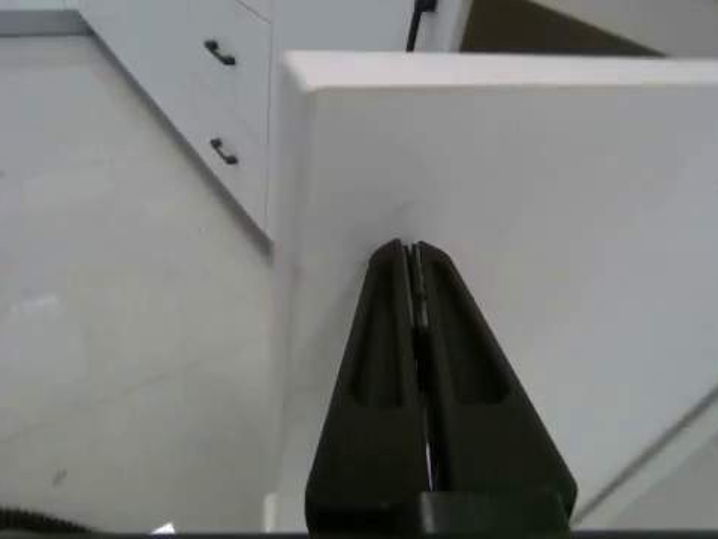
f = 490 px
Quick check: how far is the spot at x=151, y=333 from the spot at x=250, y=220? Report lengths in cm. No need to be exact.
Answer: 41 cm
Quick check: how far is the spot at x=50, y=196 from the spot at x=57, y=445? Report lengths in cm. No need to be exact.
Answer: 73 cm
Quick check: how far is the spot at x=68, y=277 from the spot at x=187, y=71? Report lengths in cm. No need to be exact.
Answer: 60 cm
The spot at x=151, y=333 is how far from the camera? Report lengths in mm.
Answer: 984 mm
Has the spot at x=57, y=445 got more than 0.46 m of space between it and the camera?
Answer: yes
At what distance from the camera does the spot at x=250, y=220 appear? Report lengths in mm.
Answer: 1281 mm
